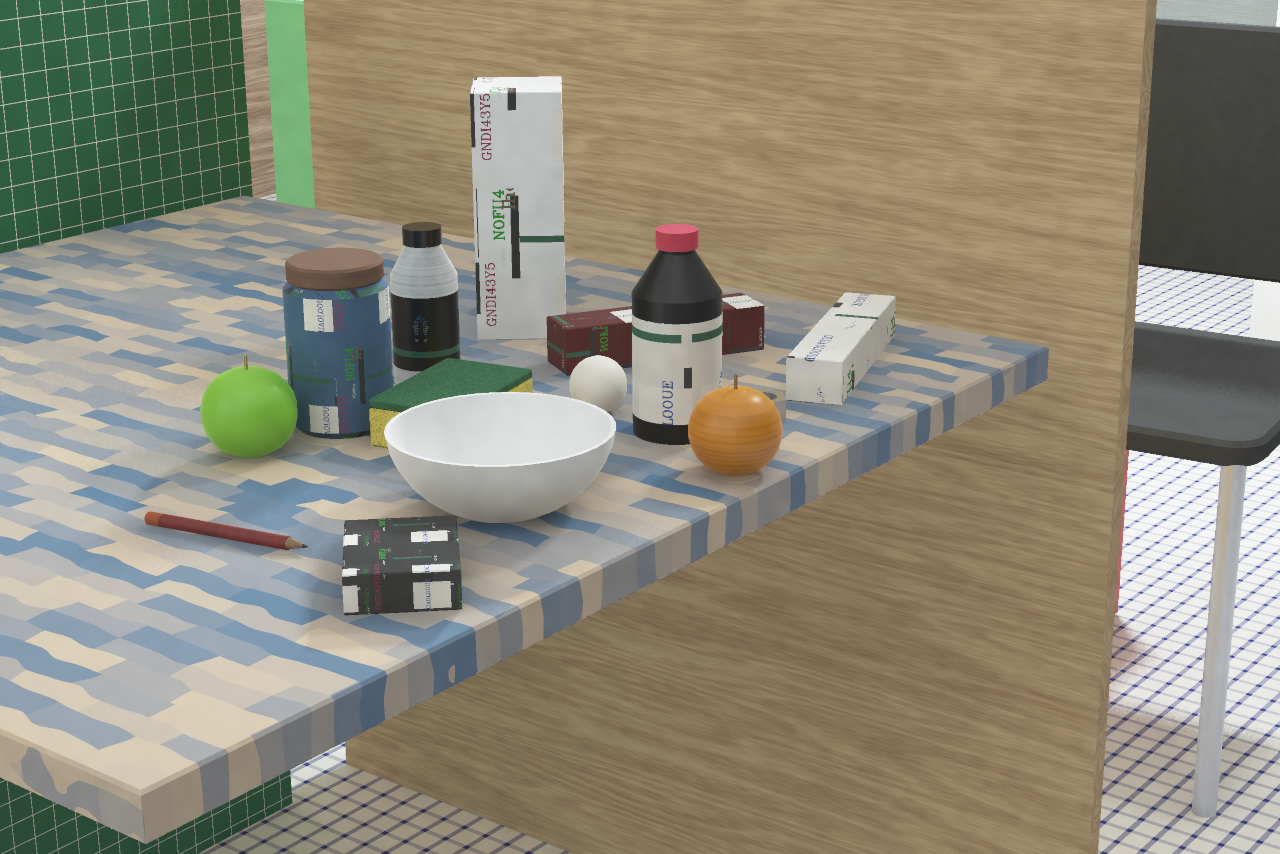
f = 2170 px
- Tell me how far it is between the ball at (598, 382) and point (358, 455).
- 0.18 meters
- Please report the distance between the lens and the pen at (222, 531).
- 1.36 meters
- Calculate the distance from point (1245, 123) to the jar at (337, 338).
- 1.51 meters
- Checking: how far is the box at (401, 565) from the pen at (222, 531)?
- 0.16 meters
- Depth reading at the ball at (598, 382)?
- 1.58 meters
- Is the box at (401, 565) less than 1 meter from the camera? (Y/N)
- N
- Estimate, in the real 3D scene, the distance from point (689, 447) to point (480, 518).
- 0.21 meters
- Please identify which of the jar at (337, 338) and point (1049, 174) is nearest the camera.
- the jar at (337, 338)
